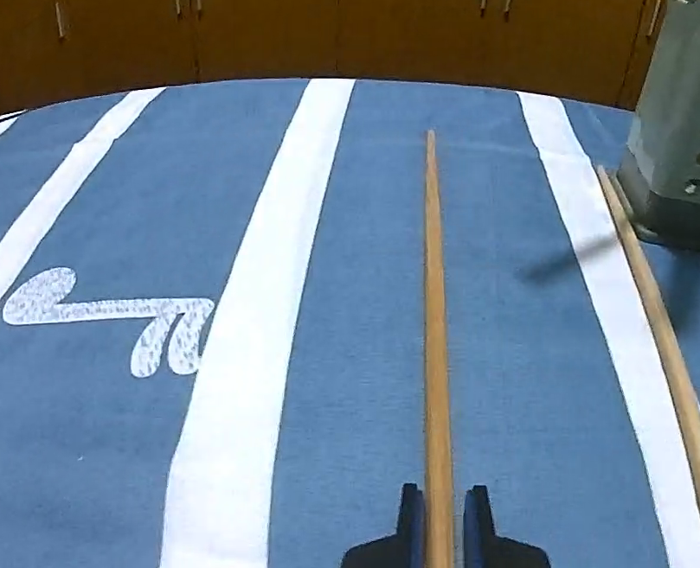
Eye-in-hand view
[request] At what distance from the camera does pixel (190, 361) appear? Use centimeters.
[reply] 16.3 centimeters.
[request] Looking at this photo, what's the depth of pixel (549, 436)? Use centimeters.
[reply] 13.8 centimeters.
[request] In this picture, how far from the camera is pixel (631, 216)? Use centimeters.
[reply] 21.7 centimeters.
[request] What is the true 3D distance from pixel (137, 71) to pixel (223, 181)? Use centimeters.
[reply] 136.2 centimeters.
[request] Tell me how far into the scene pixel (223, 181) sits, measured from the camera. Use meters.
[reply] 0.243 meters.
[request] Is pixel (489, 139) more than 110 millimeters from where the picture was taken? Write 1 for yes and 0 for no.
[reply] 1
